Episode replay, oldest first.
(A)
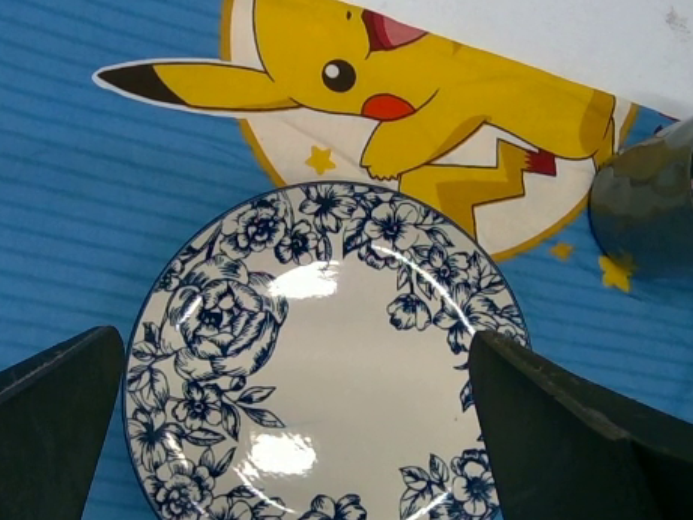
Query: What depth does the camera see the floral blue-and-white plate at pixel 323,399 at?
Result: About 310mm
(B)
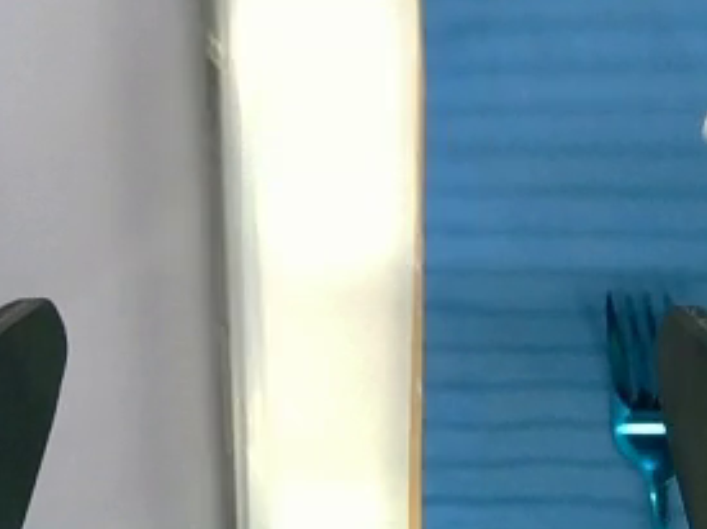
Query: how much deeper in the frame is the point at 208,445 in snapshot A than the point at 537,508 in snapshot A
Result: About 188mm
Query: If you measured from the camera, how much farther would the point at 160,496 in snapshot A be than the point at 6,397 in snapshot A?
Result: About 181mm
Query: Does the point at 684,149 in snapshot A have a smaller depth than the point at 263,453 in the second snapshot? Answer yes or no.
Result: Yes
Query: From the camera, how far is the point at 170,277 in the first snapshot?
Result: About 284mm
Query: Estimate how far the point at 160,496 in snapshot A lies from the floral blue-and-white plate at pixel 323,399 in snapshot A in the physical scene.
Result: About 94mm
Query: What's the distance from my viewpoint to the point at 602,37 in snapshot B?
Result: About 272mm
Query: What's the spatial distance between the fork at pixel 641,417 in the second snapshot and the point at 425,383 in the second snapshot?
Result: About 63mm
